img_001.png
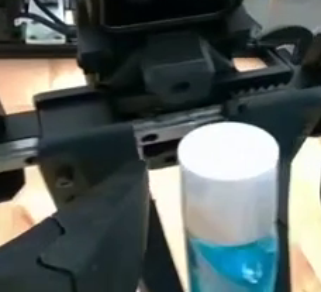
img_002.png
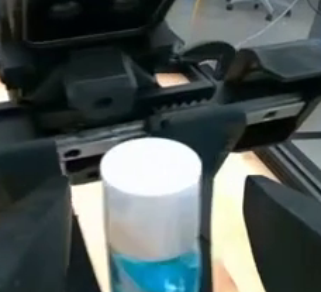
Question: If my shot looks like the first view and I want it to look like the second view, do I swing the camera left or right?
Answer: Right.

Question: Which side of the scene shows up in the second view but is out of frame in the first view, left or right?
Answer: Right.

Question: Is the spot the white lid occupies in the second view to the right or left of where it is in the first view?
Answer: Left.

